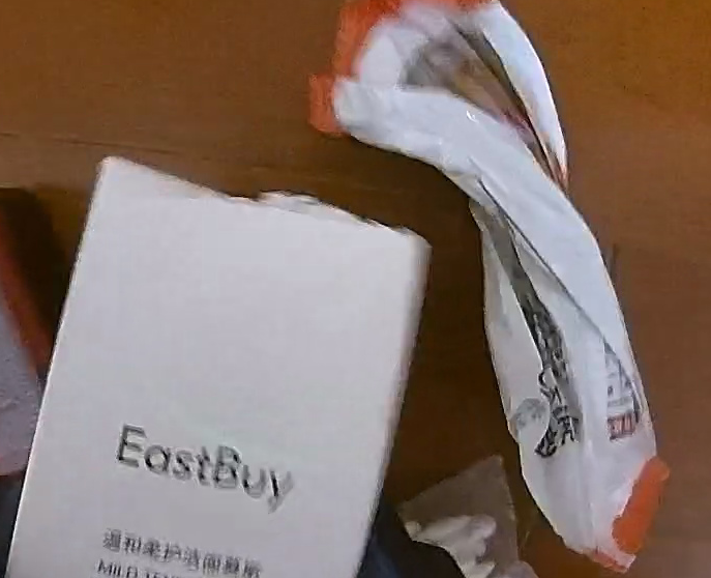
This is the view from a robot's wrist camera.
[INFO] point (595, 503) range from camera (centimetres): 12.4
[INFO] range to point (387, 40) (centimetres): 13.4
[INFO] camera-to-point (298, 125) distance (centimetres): 15.5
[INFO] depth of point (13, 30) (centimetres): 15.1
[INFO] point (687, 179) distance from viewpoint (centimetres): 15.5
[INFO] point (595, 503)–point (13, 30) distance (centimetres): 18.9
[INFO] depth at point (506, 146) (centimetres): 12.7
